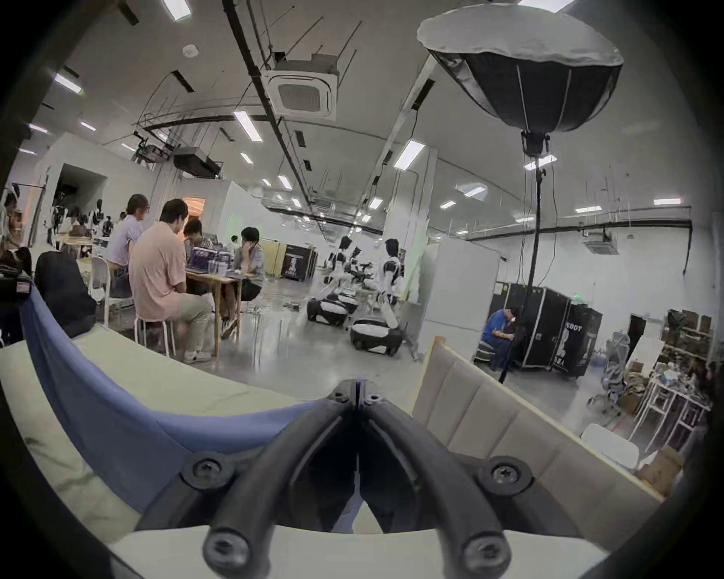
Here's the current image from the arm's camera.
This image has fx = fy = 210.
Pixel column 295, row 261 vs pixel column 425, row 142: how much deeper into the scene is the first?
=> by 2.23 m
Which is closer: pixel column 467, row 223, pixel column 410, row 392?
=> Closer: pixel column 410, row 392
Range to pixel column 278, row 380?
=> The depth is 1.65 m.
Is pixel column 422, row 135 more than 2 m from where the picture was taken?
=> yes
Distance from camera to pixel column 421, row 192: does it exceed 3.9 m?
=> yes
